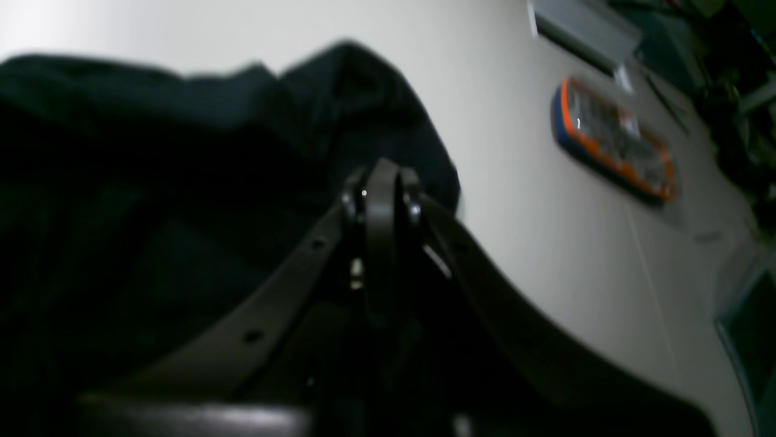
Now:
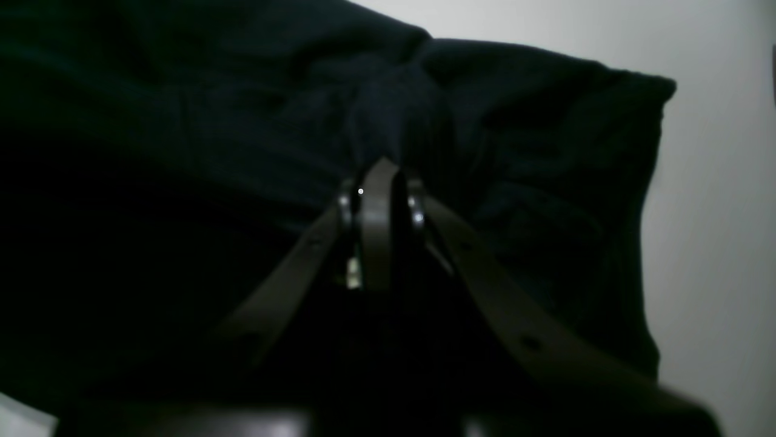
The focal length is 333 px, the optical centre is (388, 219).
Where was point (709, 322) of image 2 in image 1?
hidden
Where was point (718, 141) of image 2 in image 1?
[505, 191]
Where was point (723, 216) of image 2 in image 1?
[522, 245]
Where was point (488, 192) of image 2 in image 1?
hidden
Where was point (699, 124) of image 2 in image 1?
[487, 181]
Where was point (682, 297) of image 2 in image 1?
hidden
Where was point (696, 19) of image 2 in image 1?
[470, 112]
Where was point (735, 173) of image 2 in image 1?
[524, 212]
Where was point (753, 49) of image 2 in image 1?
[517, 127]
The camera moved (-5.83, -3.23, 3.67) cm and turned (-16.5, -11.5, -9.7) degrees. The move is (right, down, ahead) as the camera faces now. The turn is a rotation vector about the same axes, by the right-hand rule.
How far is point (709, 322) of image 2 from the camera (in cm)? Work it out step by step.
Same point in image 1: hidden, so can't triangulate
Depth ≈ 22.0 cm
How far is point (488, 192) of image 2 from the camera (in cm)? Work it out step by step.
Same point in image 1: hidden, so can't triangulate
Depth ≈ 17.9 cm
